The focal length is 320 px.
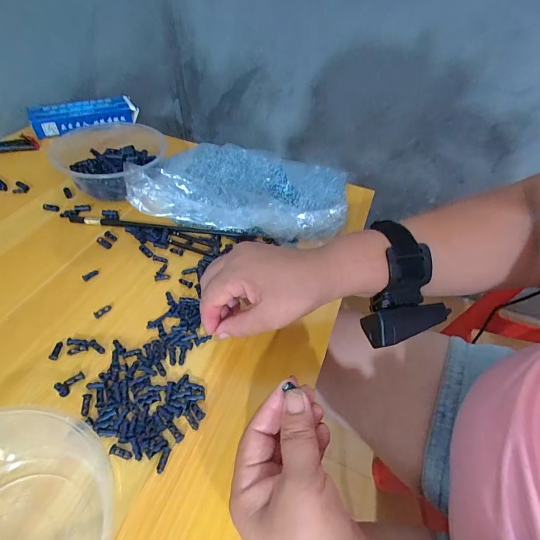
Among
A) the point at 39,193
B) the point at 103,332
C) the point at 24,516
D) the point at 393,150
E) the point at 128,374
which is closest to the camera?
the point at 24,516

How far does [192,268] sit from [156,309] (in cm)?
6.2

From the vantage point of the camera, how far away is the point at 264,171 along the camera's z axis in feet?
1.524

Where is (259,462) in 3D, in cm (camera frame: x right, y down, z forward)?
(-0.6, 12.0, 20.2)

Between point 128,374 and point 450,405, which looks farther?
point 450,405

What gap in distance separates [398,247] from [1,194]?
19.75 inches

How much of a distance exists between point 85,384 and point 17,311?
117mm

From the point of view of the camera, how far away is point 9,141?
1.637ft

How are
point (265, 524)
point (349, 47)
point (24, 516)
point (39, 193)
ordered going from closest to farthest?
point (265, 524) → point (24, 516) → point (39, 193) → point (349, 47)

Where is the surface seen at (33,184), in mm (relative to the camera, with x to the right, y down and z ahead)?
(-330, -119, 450)

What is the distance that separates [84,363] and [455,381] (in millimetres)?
378

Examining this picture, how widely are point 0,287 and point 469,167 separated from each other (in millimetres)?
905

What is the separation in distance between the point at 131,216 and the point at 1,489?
0.296 meters

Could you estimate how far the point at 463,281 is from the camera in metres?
0.281

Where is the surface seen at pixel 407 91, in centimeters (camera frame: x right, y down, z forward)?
(31.1, -40.5, 73.2)

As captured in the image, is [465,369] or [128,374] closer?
[128,374]

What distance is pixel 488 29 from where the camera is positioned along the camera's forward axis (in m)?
0.640

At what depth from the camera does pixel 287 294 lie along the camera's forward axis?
25.0 cm

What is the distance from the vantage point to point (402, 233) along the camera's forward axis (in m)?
0.272

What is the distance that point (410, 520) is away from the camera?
581 millimetres

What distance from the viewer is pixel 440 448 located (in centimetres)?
34.3

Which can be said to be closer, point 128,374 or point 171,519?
point 171,519

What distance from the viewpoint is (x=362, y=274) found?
0.258 metres
